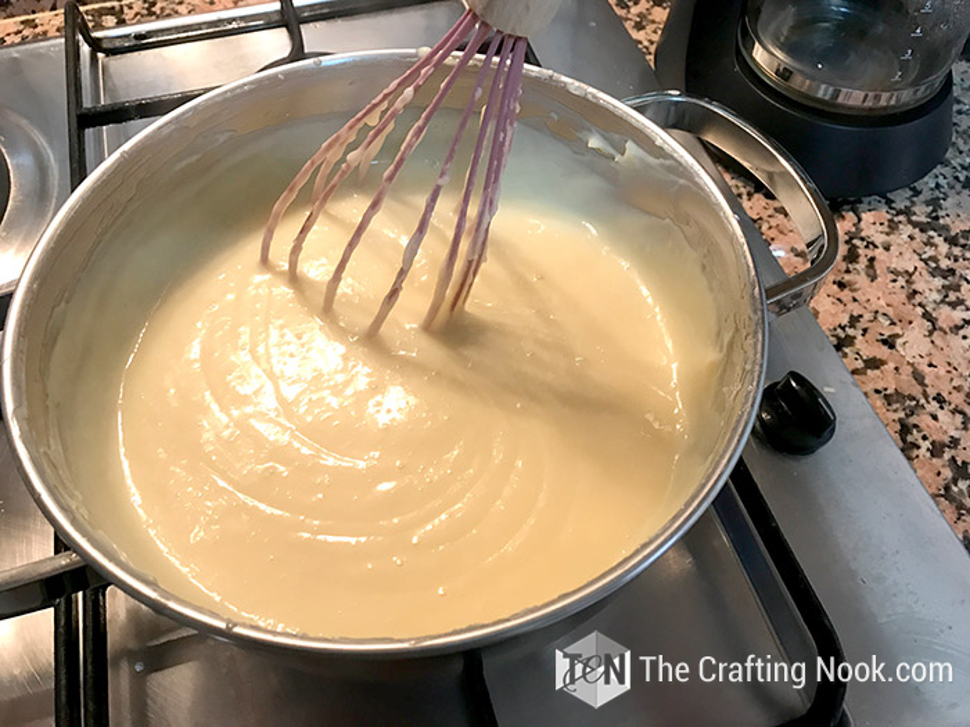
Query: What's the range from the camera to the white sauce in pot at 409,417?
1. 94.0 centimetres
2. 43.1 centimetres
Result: 2
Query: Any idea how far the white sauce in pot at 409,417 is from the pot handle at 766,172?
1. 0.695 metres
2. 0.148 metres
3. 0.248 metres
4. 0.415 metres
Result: 2
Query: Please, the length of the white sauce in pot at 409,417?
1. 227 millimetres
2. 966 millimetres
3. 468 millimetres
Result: 1
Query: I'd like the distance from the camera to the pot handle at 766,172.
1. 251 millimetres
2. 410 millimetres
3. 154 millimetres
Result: 2
